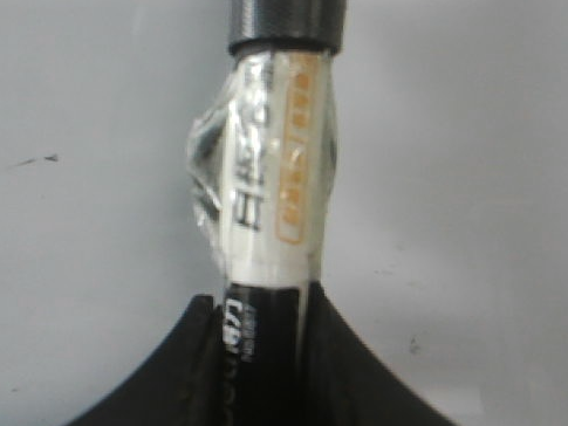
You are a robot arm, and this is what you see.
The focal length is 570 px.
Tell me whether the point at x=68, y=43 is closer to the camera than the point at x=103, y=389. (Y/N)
Y
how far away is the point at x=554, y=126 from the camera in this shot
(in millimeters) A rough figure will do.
139 millimeters
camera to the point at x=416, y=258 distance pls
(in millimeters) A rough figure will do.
146 millimeters
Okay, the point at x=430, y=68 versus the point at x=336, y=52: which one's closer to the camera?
the point at x=336, y=52
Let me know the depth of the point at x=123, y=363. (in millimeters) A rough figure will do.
150 millimeters
